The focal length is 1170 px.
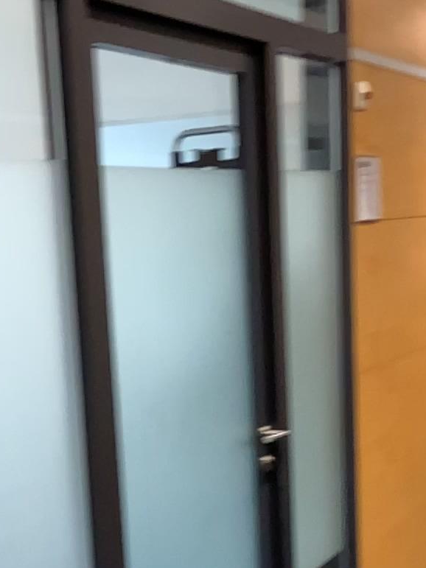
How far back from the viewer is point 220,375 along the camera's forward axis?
10.5 ft

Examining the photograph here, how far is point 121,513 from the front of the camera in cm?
265

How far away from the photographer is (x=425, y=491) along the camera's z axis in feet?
15.7

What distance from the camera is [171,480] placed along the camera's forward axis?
9.61ft

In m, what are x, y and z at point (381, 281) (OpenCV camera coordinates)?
(0.62, 0.00, 4.37)

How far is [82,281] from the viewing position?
256cm

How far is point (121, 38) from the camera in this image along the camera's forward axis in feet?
9.00

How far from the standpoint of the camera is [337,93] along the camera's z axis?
156 inches

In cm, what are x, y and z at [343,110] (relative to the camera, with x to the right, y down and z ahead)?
(43, -56, 398)

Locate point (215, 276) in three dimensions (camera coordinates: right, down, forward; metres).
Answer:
(0.01, -0.02, 3.20)

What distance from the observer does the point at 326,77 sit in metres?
3.96

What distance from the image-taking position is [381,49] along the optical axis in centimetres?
430
